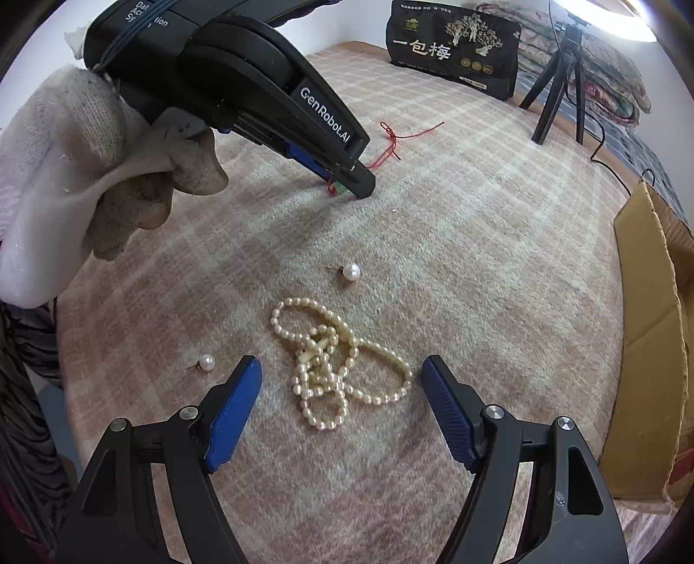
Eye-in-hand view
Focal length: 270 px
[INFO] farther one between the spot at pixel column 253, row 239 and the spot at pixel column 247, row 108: the spot at pixel column 253, row 239
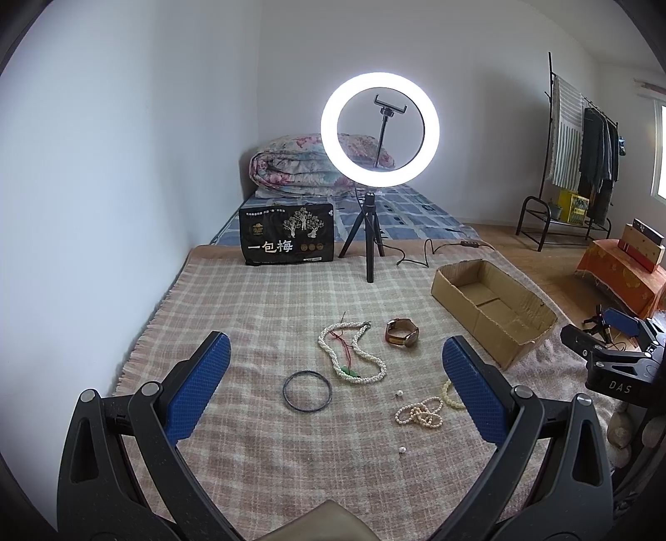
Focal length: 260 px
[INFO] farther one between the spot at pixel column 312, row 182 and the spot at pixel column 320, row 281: the spot at pixel column 312, row 182
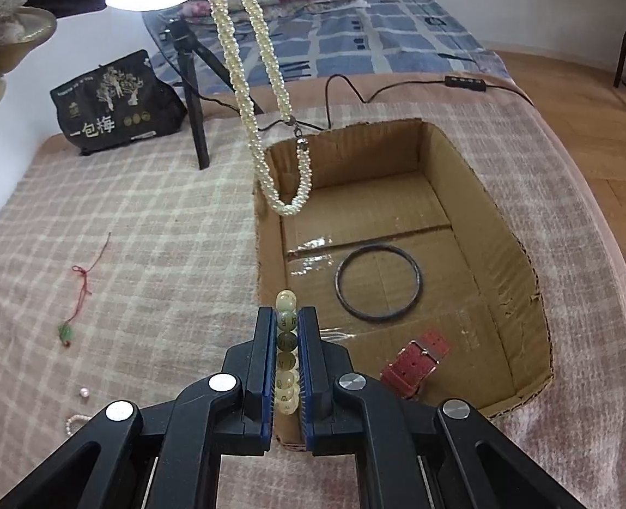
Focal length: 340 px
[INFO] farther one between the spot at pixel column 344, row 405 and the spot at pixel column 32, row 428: the spot at pixel column 32, row 428
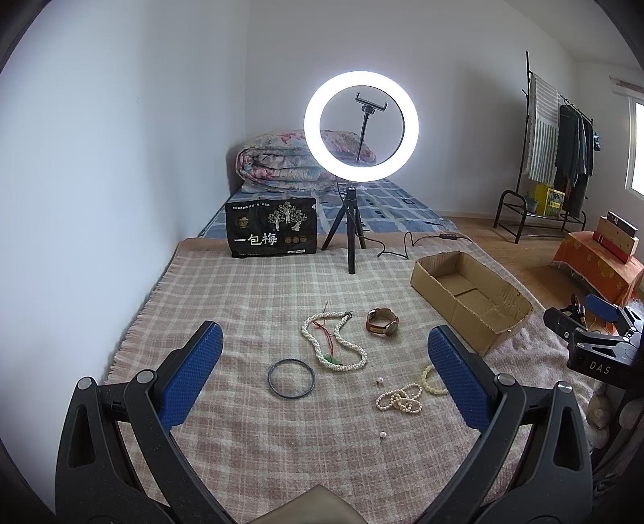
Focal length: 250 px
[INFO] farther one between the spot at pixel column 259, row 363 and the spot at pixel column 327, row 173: the spot at pixel column 327, row 173
